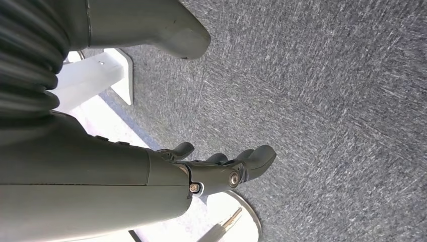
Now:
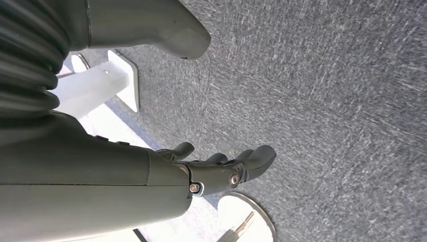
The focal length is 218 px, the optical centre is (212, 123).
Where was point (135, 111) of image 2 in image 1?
[129, 104]
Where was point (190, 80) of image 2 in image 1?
[185, 76]
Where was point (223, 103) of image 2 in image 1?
[216, 100]
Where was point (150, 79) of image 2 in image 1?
[145, 73]
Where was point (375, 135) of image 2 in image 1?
[359, 138]
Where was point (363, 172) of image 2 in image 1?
[346, 172]
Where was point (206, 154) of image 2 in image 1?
[197, 150]
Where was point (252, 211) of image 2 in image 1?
[239, 207]
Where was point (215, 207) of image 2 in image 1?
[204, 202]
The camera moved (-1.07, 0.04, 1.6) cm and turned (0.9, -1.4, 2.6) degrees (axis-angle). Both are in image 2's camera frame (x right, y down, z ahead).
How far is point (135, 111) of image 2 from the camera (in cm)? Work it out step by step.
In image 1: (129, 104)
Lens distortion: small
Corrected for the turn = (129, 104) rotated by (-0.9, 1.4, -2.6) degrees = (134, 111)
Parallax in x = 134 - 135 = -1 px, too small to triangulate
Depth ≈ 144.5 cm
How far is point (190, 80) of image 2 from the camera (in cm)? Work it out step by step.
In image 1: (185, 76)
Lens distortion: small
Corrected for the turn = (185, 76) rotated by (-0.9, 1.4, -2.6) degrees = (188, 81)
Parallax in x = 188 - 190 = -2 px, too small to triangulate
Depth ≈ 98.8 cm
